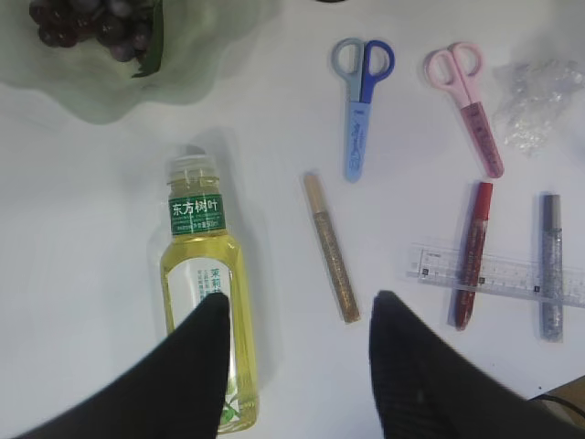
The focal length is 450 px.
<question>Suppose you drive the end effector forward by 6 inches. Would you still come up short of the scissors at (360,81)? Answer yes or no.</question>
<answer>yes</answer>
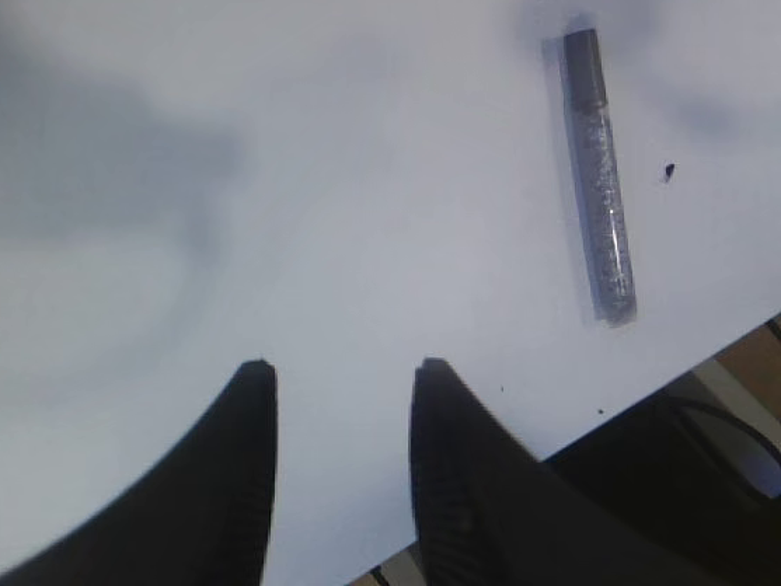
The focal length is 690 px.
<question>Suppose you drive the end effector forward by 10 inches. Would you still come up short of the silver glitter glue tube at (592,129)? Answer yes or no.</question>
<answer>no</answer>
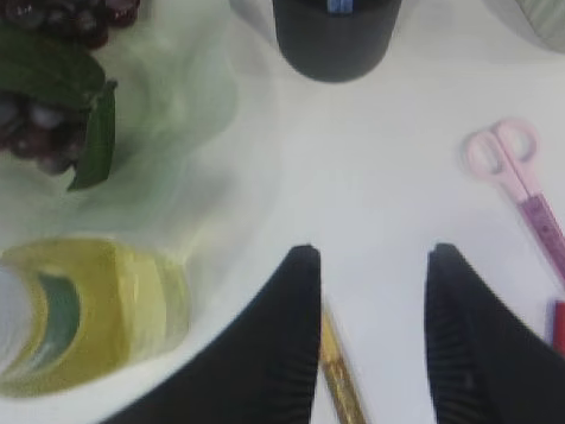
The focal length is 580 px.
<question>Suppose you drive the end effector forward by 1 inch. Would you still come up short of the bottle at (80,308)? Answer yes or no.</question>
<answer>yes</answer>
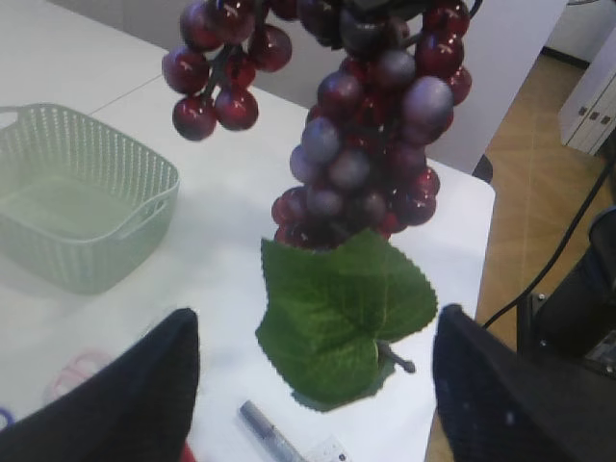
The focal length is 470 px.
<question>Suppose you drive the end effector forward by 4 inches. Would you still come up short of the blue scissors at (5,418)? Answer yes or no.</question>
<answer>yes</answer>
